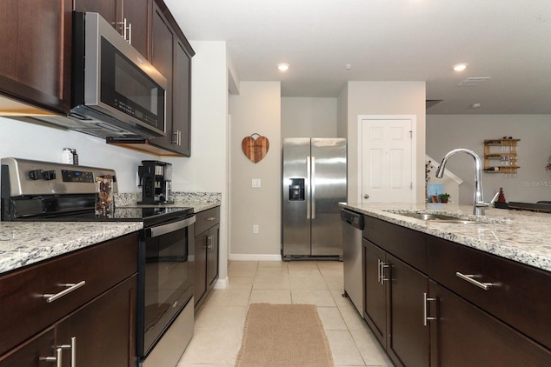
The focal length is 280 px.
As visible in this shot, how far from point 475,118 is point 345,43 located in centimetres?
486

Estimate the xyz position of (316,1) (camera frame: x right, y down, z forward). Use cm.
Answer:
(34, -151, 229)

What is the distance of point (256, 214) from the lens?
407 cm

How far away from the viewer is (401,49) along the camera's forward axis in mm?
3106

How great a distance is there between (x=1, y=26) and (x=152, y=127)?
0.96 m

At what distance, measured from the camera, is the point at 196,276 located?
208 cm

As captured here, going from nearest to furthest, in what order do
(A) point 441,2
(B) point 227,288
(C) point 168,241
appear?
(C) point 168,241 < (A) point 441,2 < (B) point 227,288

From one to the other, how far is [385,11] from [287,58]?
4.03 ft

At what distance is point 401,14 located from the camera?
2.47 metres

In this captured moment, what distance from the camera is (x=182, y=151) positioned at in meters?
2.64

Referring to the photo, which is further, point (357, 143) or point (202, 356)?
point (357, 143)

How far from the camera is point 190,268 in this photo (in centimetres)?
187

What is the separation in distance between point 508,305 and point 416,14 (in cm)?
261

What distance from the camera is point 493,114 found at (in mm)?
6072

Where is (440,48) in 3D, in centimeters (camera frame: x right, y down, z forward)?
(184, -151, 308)

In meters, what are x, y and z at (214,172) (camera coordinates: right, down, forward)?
(-0.65, -0.11, 2.91)

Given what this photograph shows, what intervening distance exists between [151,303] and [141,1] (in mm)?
1907

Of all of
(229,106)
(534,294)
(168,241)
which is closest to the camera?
(534,294)

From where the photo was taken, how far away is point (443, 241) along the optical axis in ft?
3.37

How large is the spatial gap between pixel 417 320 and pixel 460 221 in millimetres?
800

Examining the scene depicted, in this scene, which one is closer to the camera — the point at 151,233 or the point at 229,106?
the point at 151,233

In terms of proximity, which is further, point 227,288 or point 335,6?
point 227,288

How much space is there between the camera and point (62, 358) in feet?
2.42
